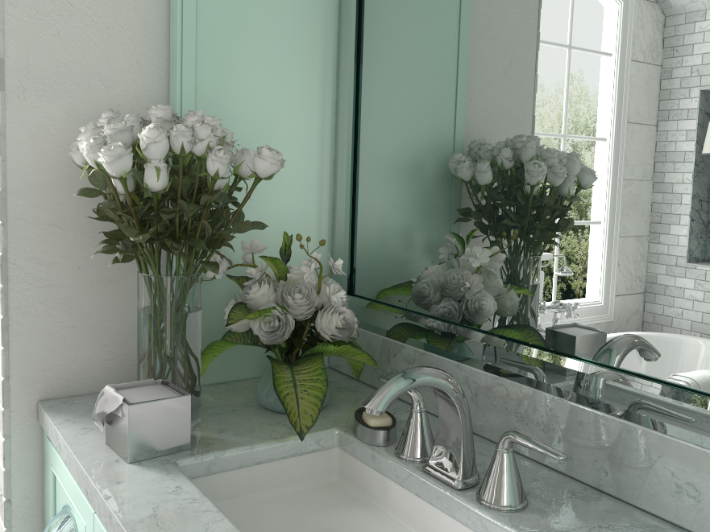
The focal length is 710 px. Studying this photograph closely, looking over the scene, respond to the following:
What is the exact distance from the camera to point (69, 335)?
1589mm

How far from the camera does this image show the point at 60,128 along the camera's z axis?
1.52m

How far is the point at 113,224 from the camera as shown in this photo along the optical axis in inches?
63.4

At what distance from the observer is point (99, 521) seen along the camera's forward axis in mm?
1179

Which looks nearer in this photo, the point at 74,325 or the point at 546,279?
the point at 546,279

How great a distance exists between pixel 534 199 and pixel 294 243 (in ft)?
2.30

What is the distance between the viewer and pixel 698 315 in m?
1.06

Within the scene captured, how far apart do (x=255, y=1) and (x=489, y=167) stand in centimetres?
71

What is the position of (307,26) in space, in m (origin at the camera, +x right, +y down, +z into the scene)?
(-0.12, -0.60, 1.76)

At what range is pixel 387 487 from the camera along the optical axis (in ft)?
4.38

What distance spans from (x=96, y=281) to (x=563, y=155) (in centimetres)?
104

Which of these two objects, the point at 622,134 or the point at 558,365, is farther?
the point at 558,365

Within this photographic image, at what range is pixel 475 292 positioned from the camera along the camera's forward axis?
1453 millimetres

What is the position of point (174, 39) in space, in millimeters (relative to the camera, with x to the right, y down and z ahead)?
(-408, -514, 1598)

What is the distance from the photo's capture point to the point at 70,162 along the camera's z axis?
154 centimetres

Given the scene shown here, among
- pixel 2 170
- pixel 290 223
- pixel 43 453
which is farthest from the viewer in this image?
pixel 290 223

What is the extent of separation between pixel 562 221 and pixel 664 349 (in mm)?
280

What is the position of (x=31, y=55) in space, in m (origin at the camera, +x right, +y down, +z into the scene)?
(-0.67, -0.44, 1.47)

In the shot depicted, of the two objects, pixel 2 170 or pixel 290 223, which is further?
pixel 290 223

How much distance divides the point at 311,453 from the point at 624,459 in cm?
59

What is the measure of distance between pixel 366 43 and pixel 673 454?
1.14 m

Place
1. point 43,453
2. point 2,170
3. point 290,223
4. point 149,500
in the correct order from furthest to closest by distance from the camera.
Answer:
1. point 290,223
2. point 43,453
3. point 2,170
4. point 149,500

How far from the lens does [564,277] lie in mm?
1264
